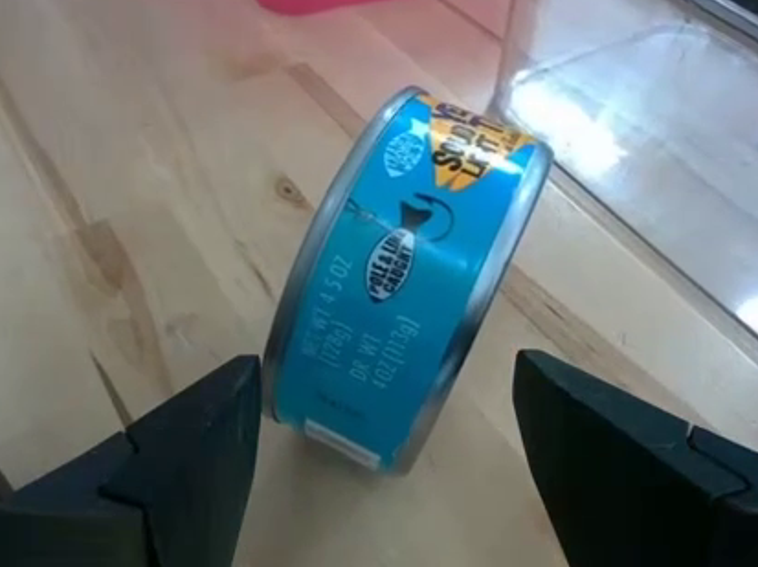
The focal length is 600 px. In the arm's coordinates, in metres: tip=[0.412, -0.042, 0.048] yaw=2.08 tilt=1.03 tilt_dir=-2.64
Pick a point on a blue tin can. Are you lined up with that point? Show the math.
Blue tin can: pixel (401, 316)
Where the gripper would land if lowered straight down: (401, 384)
Offset right in the image ~ 0.000 m
Offset up in the image ~ 0.006 m
Image right, in the arm's axes = (cos(yaw), sin(yaw)) = (cos(2.08), sin(2.08)) = (-0.487, 0.873)
Image up, in the arm's axes = (-sin(yaw), cos(yaw)) = (-0.873, -0.487)
Move = offset right * image right + offset up * image up = 0.000 * (-0.487, 0.873) + 0.006 * (-0.873, -0.487) = (-0.005, -0.003) m
New position = tip + move = (0.412, -0.042) + (-0.005, -0.003) = (0.407, -0.045) m
Length of the move = sqrt((-0.005)**2 + (-0.003)**2) = 0.006 m
Lined up (within 0.02 m)? 0.006 < 0.02, so yes
